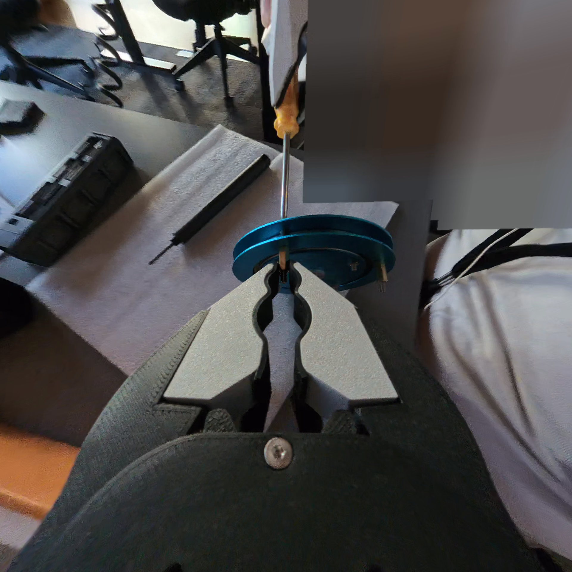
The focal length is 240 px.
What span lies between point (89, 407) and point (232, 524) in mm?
233

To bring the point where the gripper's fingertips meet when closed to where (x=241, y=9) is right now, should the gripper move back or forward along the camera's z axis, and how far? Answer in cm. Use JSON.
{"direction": "forward", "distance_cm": 110.2}

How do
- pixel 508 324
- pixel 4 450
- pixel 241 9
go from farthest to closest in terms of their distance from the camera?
pixel 241 9
pixel 508 324
pixel 4 450

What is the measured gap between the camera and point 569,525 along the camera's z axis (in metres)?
0.18

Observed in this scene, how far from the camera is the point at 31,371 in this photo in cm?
21.5

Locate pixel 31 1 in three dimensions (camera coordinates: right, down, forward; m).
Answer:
(-1.216, -1.357, 1.145)

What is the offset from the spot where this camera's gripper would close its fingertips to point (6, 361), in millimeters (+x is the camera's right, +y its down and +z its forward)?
(-253, 83, 65)

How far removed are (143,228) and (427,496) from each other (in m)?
0.32

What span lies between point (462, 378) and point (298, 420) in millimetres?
147

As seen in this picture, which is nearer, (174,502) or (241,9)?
(174,502)

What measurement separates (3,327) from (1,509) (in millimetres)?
174

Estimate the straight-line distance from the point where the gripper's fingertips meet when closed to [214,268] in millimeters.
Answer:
128

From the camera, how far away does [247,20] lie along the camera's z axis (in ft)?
6.35

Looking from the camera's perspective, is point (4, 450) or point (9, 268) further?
point (9, 268)

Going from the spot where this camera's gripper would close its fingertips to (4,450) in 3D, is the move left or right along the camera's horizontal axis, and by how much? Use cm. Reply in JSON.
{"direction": "left", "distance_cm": 17.6}

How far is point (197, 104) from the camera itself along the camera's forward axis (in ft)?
5.04

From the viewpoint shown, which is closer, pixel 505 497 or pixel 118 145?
pixel 505 497

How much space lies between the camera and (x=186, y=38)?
6.143ft

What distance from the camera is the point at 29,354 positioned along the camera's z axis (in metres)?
0.22

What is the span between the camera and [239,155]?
326 mm

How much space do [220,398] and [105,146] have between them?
35.0 cm

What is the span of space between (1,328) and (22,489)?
0.573ft

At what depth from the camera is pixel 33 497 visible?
0.371ft

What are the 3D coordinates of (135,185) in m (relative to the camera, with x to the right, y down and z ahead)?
(-0.193, -0.130, 0.309)

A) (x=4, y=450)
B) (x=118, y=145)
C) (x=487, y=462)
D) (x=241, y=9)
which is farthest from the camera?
(x=241, y=9)

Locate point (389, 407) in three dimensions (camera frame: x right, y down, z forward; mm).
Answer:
(27, 32, 62)

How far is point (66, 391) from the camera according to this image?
0.21 metres
